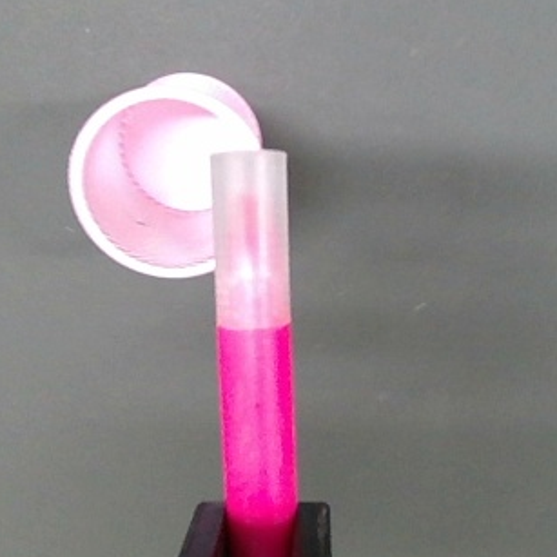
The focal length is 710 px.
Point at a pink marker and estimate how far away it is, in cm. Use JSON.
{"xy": [253, 274], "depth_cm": 14.0}
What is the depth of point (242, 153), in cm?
13.6
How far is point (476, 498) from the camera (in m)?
0.530
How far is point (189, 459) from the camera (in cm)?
50.2
